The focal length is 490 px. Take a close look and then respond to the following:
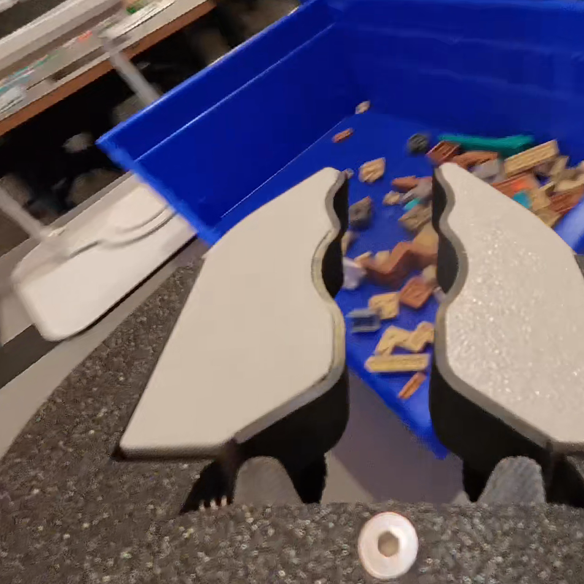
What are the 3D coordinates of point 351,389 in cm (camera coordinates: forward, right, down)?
(26.7, 3.4, 4.8)

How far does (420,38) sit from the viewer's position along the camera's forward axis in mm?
317

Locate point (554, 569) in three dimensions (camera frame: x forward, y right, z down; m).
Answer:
(0.049, 0.026, 0.026)

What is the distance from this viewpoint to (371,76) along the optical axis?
39.5cm

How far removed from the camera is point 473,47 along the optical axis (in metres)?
0.28

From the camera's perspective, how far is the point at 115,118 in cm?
165.1

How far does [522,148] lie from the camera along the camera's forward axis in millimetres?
289

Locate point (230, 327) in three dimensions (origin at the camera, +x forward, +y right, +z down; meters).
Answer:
(0.085, -0.008, 0.005)

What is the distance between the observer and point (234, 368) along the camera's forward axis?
0.08 meters

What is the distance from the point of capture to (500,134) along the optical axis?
1.020ft

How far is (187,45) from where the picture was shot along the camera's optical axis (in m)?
1.63

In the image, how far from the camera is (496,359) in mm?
72
